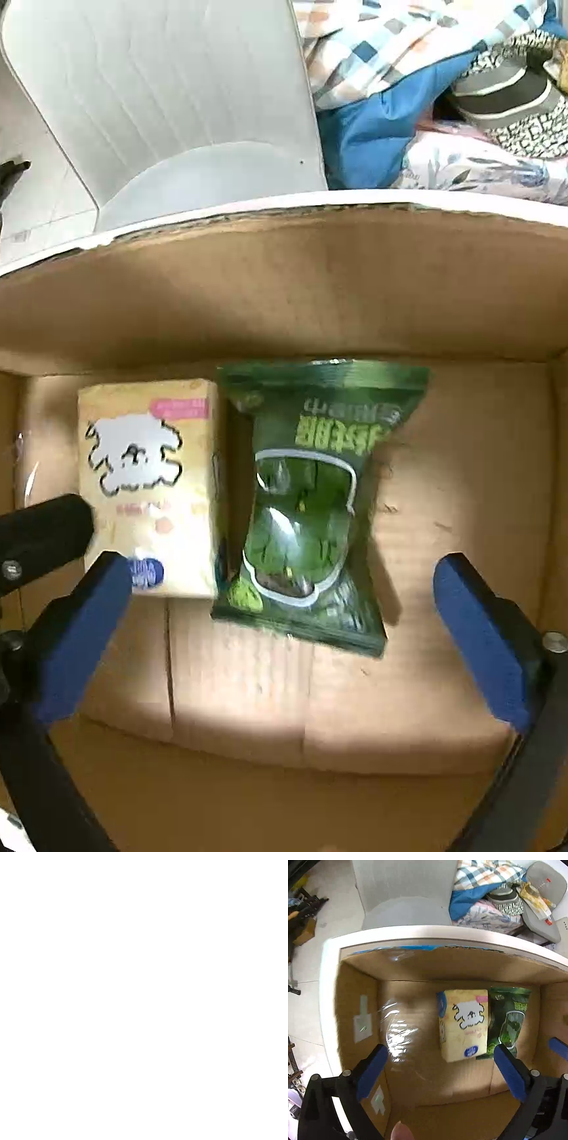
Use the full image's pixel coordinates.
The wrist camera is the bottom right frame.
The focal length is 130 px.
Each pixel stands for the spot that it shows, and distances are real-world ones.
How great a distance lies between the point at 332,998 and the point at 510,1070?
10.68 inches

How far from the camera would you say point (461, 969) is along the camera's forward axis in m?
0.141

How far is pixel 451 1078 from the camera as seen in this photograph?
199 millimetres

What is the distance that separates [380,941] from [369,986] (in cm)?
9.1

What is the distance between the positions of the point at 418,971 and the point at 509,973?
0.383 ft

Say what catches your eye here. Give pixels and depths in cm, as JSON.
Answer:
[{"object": "white table", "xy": [331, 950], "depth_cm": 19.3}, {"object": "yellow tissue pack", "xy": [464, 1023], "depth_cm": 15.3}]

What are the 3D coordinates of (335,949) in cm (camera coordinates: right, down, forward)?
(-17.6, -9.7, 19.4)

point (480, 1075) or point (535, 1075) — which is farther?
point (480, 1075)

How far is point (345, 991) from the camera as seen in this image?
0.105 m

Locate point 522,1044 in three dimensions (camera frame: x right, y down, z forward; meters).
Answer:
(0.189, 0.089, 0.205)

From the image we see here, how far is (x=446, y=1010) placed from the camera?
0.154m

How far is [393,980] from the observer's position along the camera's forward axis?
18.5cm

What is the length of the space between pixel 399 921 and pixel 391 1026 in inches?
17.87

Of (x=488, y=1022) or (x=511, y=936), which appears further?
(x=511, y=936)

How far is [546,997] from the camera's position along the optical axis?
7.43 inches

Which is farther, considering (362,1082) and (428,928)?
(428,928)

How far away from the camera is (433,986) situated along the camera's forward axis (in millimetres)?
193

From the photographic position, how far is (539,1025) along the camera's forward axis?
206mm
